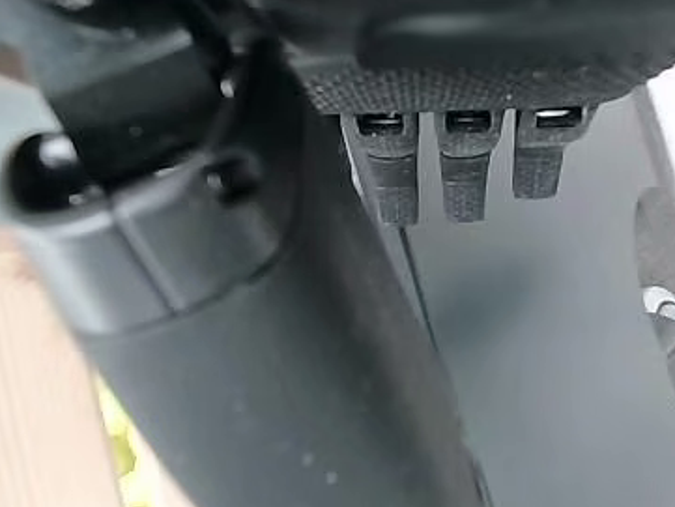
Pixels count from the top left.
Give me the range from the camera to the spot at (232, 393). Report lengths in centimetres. 6.3 centimetres.
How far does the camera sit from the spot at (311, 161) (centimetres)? 6.2 centimetres.
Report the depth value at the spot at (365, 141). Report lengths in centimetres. 12.4 centimetres.
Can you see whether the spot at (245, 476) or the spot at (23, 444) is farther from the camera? The spot at (23, 444).
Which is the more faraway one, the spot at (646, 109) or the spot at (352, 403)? The spot at (646, 109).
